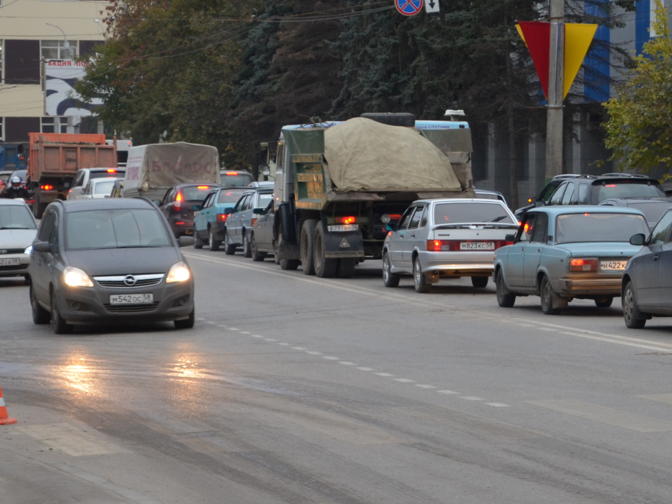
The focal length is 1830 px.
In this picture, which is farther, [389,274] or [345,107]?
[345,107]

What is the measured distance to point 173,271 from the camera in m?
25.6

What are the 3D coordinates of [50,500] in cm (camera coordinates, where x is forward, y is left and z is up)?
(1124, 173, -151)

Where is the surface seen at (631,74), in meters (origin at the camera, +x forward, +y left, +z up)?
(47.53, -7.69, 4.63)

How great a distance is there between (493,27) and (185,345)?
34.8 metres

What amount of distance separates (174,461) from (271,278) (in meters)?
24.8

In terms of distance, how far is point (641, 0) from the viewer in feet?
196

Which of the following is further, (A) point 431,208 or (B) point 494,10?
(B) point 494,10

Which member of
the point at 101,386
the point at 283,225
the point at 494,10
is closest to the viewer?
the point at 101,386

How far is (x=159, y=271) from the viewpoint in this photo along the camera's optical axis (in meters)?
25.4

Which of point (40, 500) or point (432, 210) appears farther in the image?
point (432, 210)

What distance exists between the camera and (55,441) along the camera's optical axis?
47.1 ft

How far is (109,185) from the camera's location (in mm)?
59191

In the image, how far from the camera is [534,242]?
28.2 meters

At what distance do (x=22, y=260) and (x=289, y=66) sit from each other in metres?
33.8

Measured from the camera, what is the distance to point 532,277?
92.0 ft

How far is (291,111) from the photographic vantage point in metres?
69.2

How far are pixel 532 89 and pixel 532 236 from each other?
3140cm

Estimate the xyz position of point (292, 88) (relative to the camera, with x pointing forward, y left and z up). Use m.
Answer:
(69.21, 1.58, 6.10)

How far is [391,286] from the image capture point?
34809 millimetres

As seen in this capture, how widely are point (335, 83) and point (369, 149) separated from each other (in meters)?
31.7

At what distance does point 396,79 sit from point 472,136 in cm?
337

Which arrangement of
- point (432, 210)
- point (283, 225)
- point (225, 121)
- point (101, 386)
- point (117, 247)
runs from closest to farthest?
point (101, 386)
point (117, 247)
point (432, 210)
point (283, 225)
point (225, 121)
